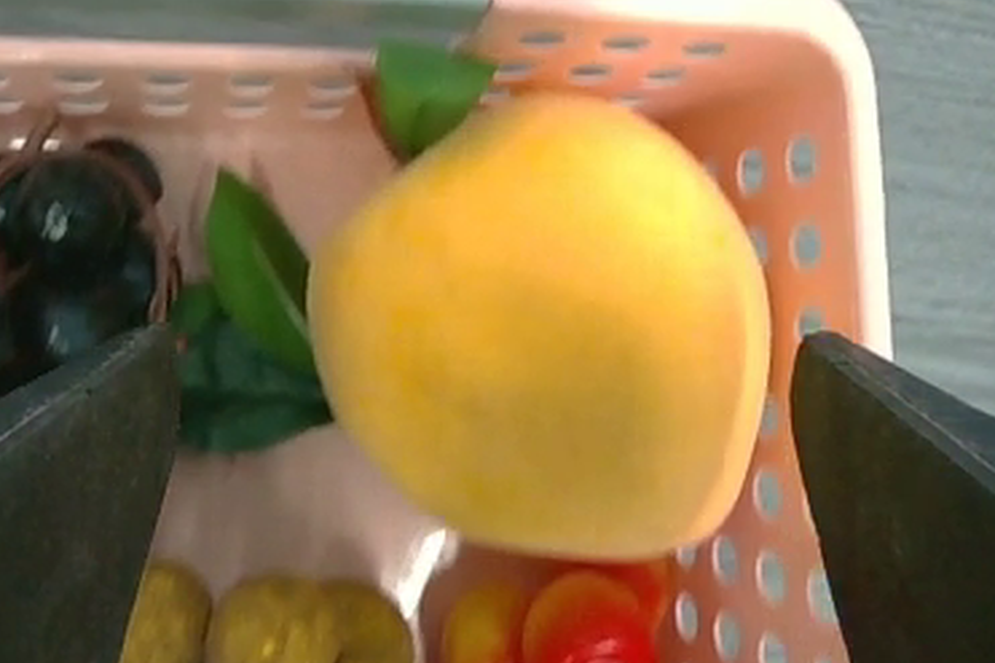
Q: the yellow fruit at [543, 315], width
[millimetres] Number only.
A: 77
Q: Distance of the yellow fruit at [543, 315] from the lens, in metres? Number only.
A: 0.154
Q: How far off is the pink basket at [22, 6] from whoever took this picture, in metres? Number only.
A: 0.144
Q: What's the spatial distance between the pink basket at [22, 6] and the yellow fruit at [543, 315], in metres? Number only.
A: 0.085
